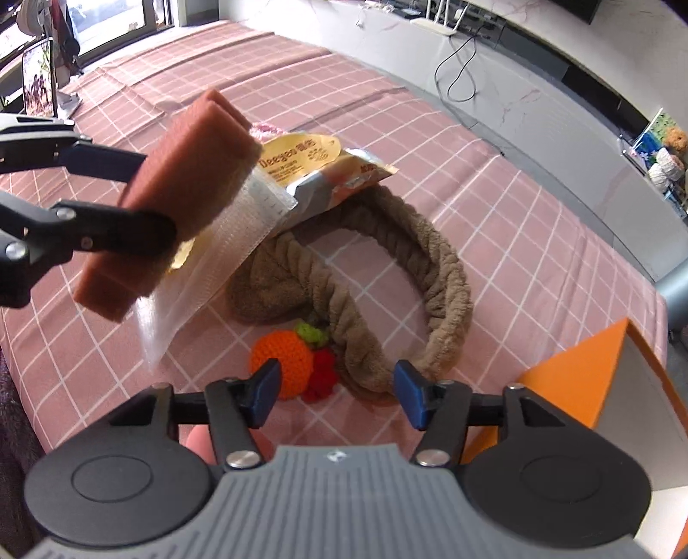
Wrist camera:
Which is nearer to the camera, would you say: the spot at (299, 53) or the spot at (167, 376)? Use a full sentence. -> Of the spot at (299, 53) and the spot at (167, 376), the one in front from the camera's view is the spot at (167, 376).
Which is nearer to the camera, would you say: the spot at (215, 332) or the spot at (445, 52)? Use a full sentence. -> Of the spot at (215, 332) and the spot at (445, 52), the one in front from the camera's view is the spot at (215, 332).
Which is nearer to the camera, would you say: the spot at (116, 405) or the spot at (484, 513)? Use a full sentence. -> Of the spot at (116, 405) and the spot at (484, 513), the one in front from the camera's view is the spot at (484, 513).
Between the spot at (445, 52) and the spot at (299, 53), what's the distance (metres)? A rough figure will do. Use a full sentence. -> A string stretched from the spot at (445, 52) to the spot at (299, 53) would measure 0.95 m.
